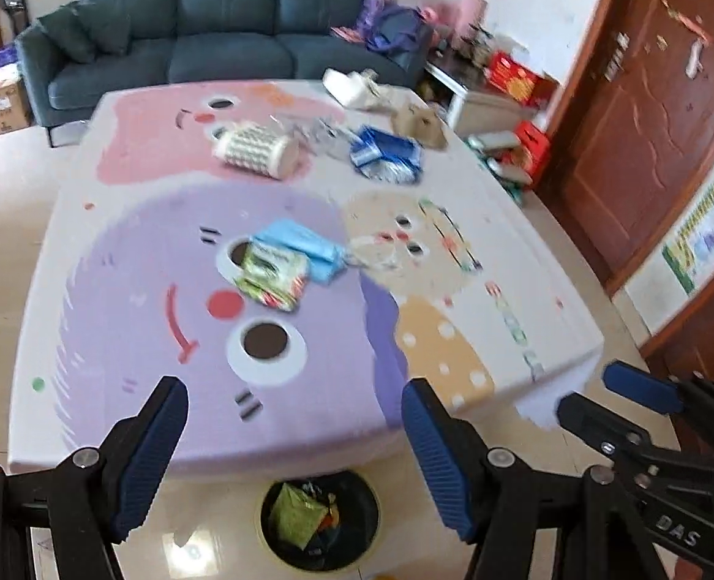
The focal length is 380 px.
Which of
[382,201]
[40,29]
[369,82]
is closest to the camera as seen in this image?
[382,201]

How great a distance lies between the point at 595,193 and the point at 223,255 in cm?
223.0

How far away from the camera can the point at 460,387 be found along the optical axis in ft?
1.14

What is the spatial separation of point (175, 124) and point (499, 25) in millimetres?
2471

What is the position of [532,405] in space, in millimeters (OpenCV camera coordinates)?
(277, 176, 521)

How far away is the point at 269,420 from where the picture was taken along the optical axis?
285 mm

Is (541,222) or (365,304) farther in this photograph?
(541,222)

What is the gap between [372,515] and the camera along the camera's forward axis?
0.66 metres

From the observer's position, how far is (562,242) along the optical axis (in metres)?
1.84

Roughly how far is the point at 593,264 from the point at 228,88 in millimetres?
1958

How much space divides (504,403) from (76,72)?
6.554ft

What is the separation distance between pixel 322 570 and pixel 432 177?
703mm

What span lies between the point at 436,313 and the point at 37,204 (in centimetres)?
165.8

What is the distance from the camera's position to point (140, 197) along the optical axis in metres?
0.40

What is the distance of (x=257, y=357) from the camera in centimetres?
31.6

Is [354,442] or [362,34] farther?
[362,34]

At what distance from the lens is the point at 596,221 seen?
188.2cm

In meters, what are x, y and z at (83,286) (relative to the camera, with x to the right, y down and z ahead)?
(-0.273, -0.002, 0.308)

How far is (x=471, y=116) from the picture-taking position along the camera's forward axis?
1815 mm

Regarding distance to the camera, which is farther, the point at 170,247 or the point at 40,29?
the point at 40,29

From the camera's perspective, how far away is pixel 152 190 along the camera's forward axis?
1.349ft

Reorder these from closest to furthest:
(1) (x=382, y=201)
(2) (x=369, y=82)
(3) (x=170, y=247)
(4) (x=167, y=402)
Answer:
(4) (x=167, y=402)
(3) (x=170, y=247)
(1) (x=382, y=201)
(2) (x=369, y=82)

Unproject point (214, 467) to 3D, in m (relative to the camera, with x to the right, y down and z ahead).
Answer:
(-0.112, 0.147, 0.270)
